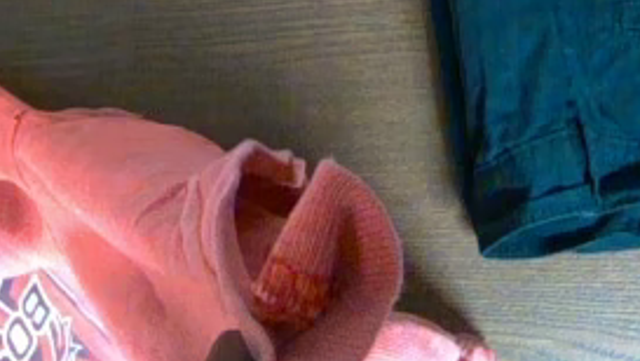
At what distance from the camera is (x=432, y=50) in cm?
41.8

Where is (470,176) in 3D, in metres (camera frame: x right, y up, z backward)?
(0.078, 0.003, -0.408)

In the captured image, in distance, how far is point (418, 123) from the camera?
41.9cm

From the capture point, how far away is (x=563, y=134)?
13.46 inches

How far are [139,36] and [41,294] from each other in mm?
156

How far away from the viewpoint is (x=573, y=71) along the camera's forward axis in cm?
35.5

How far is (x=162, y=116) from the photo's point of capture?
0.438 meters

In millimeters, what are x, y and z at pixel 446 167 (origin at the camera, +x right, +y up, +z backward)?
(68, 8, -417)

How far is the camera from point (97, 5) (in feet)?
1.457

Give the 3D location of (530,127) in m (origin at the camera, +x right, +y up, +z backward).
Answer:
(0.093, 0.024, -0.343)

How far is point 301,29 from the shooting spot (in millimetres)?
427

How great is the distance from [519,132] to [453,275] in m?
0.103

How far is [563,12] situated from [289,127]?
0.157 metres

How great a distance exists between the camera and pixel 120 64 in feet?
1.450

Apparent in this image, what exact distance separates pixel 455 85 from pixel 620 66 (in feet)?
0.272

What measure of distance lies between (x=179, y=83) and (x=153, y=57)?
2.3 centimetres

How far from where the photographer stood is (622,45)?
1.198 ft
